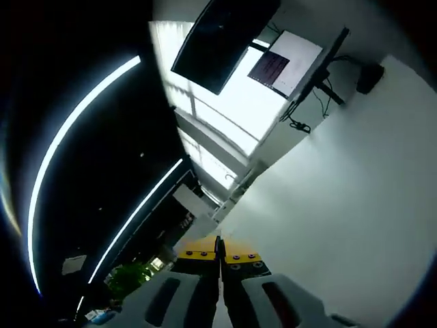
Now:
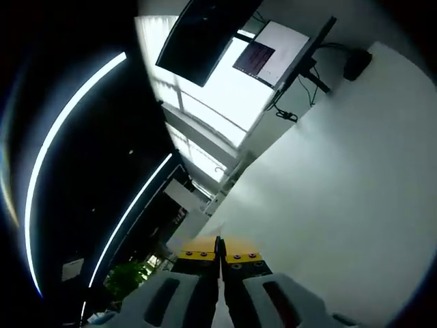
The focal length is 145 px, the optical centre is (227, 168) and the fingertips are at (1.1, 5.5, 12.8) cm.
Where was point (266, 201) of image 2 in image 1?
[277, 211]
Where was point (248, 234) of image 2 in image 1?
[259, 243]
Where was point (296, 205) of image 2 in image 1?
[308, 216]
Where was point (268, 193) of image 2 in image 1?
[279, 202]
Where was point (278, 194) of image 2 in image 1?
[289, 204]
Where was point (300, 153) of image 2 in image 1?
[312, 163]
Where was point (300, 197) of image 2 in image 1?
[312, 208]
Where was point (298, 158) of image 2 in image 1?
[311, 170]
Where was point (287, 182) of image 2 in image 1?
[299, 194]
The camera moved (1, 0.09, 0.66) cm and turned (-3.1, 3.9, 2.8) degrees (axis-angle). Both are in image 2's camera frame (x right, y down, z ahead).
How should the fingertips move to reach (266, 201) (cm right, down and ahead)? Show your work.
Match in image 1: (277, 211)
Lens distortion: small
Corrected for the turn = (277, 211) rotated by (3.1, -3.9, -2.8) degrees = (267, 200)
Parallax in x = 267 - 266 = 1 px, too small to triangulate
Estimated depth ≈ 28.5 cm
Right of the camera ≈ 8.1 cm
Down from the camera ≈ 6.8 cm
From the fingertips = (right, down, depth) - fingertips = (8.1, 6.8, 28.5) - (1.1, 5.5, 12.8) = (7.0, 1.3, 15.7) cm
If I closed now, would that point be between the fingertips? no
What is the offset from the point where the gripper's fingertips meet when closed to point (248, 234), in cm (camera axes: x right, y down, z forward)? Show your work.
Match in image 1: (259, 243)
Lens distortion: too large to triangulate
Estimated depth ≈ 24.5 cm
Right of the camera ≈ 4.0 cm
Down from the camera ≈ 12.2 cm
From the fingertips = (right, down, depth) - fingertips = (4.0, 12.2, 24.5) - (1.1, 5.5, 12.8) = (2.9, 6.7, 11.7) cm
If I closed now, would that point be between the fingertips? no
